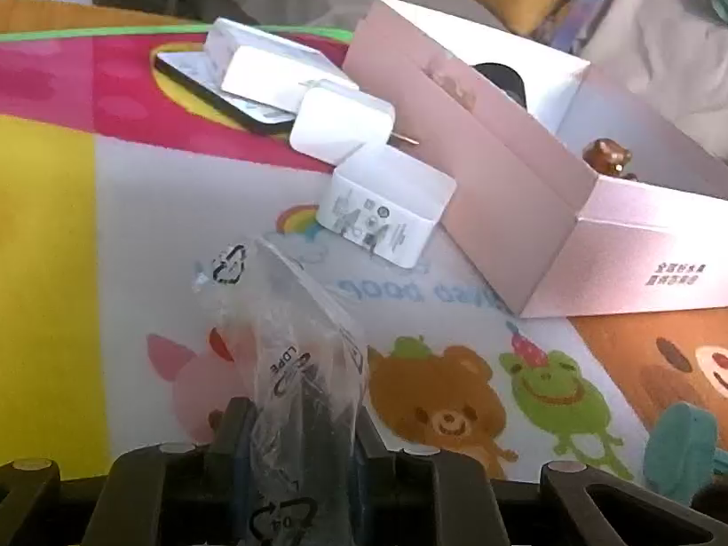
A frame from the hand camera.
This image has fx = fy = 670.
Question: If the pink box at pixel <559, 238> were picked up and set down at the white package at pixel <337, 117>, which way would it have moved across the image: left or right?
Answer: left

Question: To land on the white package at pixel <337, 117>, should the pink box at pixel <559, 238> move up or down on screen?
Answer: up

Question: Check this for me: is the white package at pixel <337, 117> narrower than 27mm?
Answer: No

